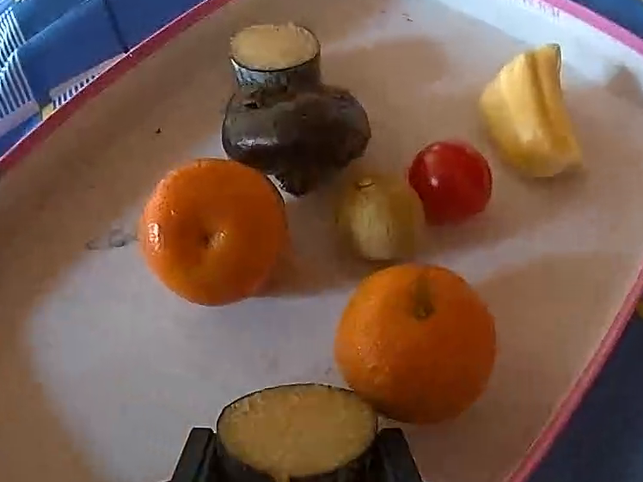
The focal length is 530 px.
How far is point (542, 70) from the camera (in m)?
0.15
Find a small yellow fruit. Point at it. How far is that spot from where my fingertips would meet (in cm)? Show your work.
Where the fingertips would meet: at (299, 447), depth ≈ 12.9 cm
Small yellow fruit: at (380, 216), depth ≈ 14.3 cm
Ahead = object depth - fingertip depth = 14.3 - 12.9 = 1.4 cm
Right of the fingertips ≈ 2.2 cm
Down from the fingertips ≈ -6.0 cm
Total distance = √(ahead² + right² + down²) = √(1.4² + 2.2² + (-6.0)²) = 6.5 cm
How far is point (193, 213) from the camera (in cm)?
13.5
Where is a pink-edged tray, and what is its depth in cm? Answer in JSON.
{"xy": [27, 378], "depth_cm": 16.1}
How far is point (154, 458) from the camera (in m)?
0.14
